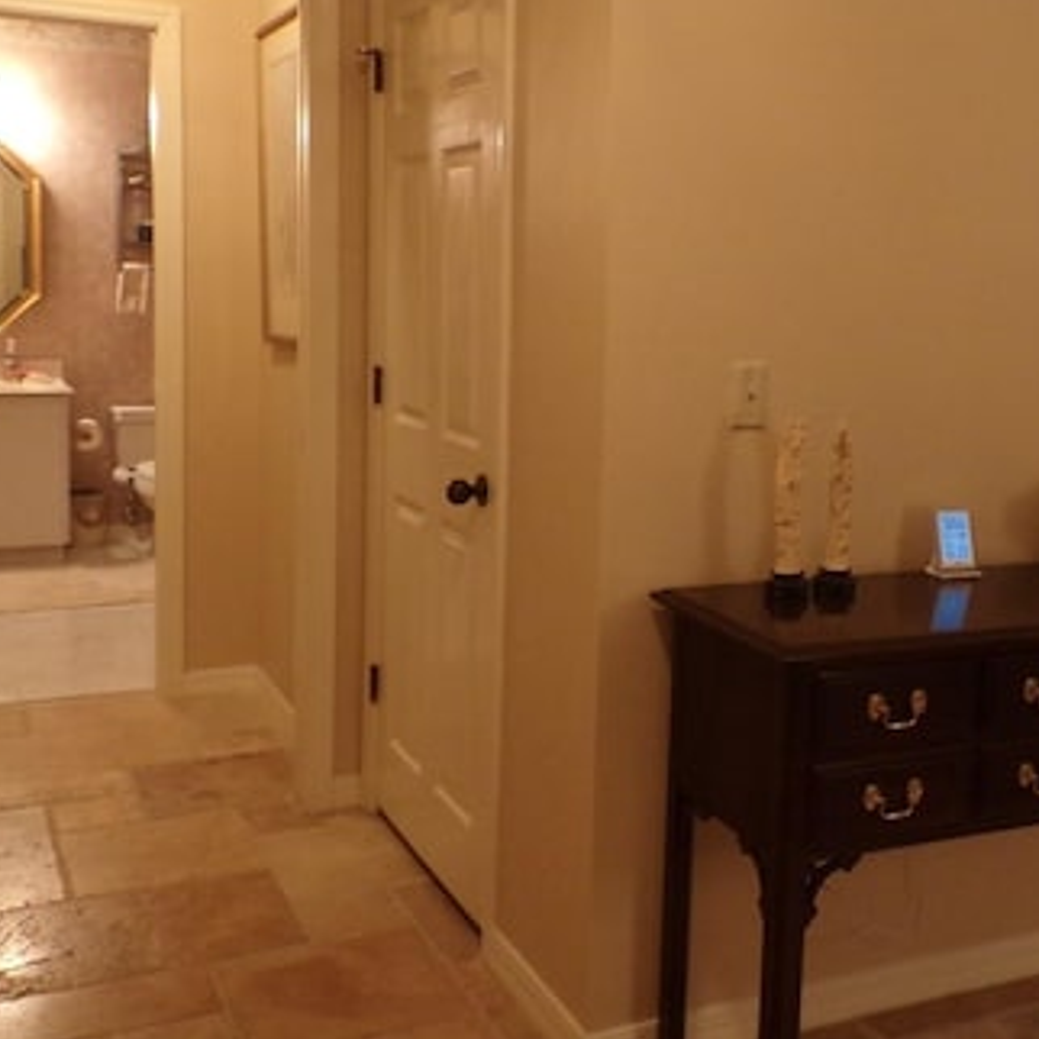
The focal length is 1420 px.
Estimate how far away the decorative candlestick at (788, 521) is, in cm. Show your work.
Edges: (786, 427), (785, 616)
True size ≈ 30.4 cm
Size in the image = √((786 - 785)² + (616 - 427)²) = 189 px
Distance = focal length × true size / size in the image = 1420 × 30.4 / 189 = 228.4 cm
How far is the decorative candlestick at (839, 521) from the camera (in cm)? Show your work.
Edges: (835, 431), (835, 613)
True size ≈ 30.2 cm
Size in the image = 613 - 431 = 182 px
Distance = focal length × true size / size in the image = 1420 × 30.2 / 182 = 235.6 cm
